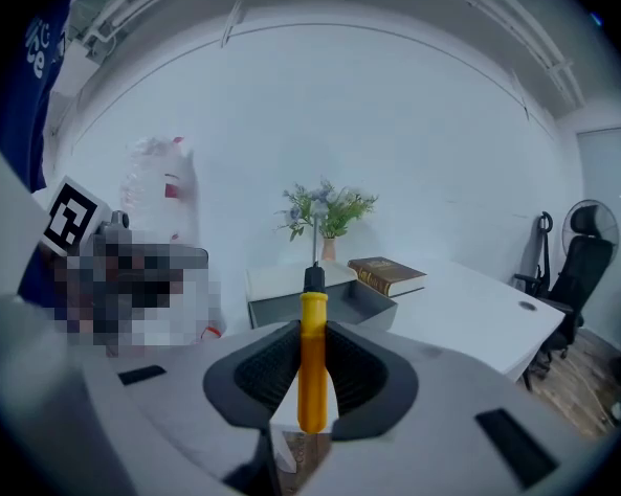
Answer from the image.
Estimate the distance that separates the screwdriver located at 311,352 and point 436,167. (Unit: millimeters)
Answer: 917 mm
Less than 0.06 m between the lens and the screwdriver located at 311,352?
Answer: No
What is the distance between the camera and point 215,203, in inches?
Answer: 26.4 in
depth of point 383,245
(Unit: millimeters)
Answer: 680 mm
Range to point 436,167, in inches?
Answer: 23.7 in
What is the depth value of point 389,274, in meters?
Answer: 0.432 m
